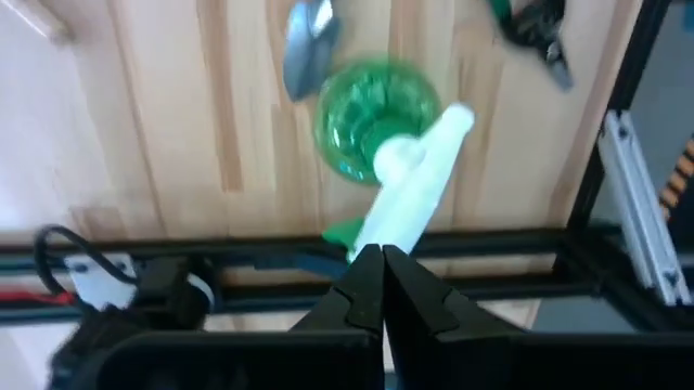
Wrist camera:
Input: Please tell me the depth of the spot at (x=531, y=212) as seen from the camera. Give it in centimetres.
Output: approximately 32.5 cm
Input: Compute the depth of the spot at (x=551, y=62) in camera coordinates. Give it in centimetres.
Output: approximately 26.1 cm
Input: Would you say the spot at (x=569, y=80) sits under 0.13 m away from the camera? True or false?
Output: false
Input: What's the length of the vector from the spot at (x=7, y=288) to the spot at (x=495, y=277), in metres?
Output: approximately 0.427 m
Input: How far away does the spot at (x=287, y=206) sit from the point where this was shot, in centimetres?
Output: approximately 29.7 cm
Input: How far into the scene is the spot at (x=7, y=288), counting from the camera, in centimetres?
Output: approximately 28.8 cm
